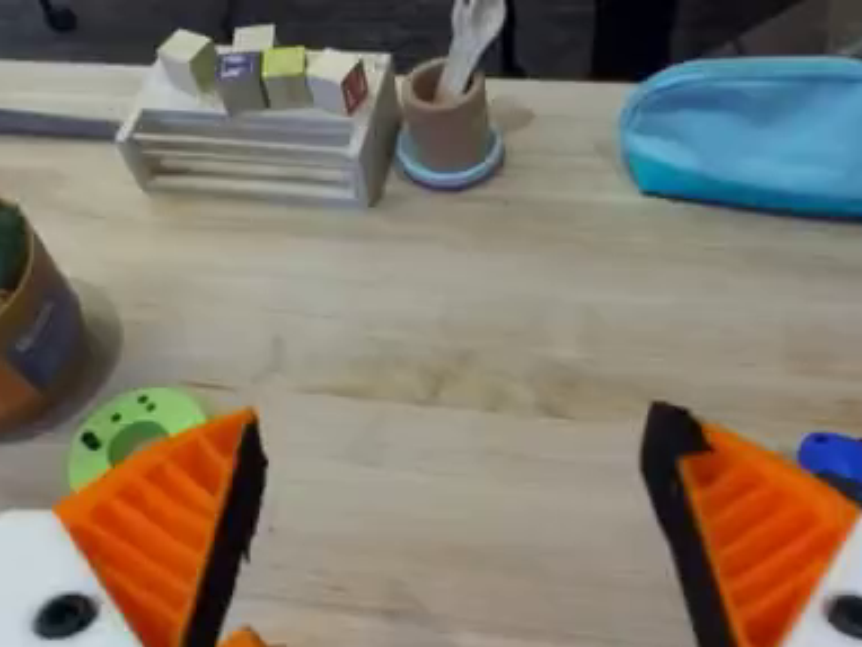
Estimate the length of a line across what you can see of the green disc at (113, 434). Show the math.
Real size ~ 7.8 cm
Opposite edges: (69, 459), (186, 395)
Size in the image = sqrt((186 - 69)**2 + (459 - 395)**2) = 133 px
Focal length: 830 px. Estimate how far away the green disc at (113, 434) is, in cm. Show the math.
Depth = focal length * real size / size in the image = 830 * 7.8 / 133 = 48.7 cm
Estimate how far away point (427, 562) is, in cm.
46.5
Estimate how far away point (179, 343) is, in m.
0.56
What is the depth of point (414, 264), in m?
0.58
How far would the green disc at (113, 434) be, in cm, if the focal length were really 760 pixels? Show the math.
Depth = focal length * real size / size in the image = 760 * 7.8 / 133 = 44.6 cm
